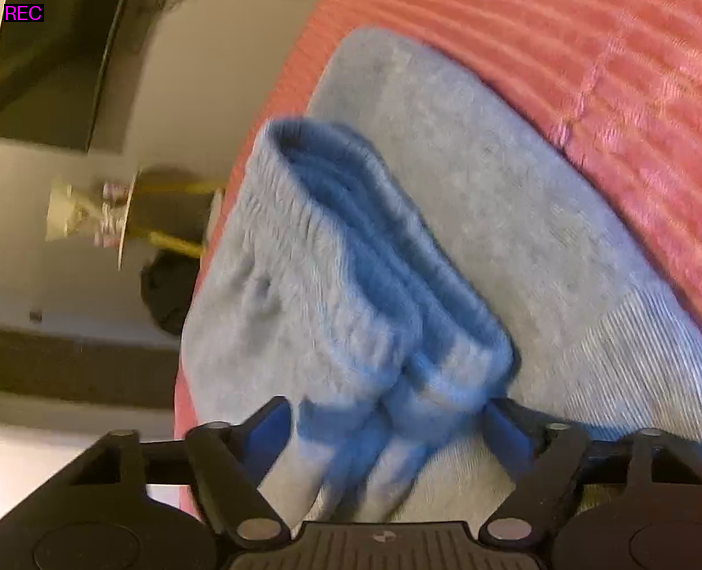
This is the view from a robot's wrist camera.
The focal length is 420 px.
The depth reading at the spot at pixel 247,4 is 1.44 m.
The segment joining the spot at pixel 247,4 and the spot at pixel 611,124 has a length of 1.79 m.
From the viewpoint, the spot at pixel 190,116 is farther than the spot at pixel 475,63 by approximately 1.53 m.
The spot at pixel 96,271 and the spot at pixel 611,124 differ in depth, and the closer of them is the spot at pixel 611,124.
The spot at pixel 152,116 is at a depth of 1.66 m.
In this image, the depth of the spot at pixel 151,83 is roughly 1.56 m.
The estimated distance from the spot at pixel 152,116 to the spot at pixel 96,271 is 0.94 m.
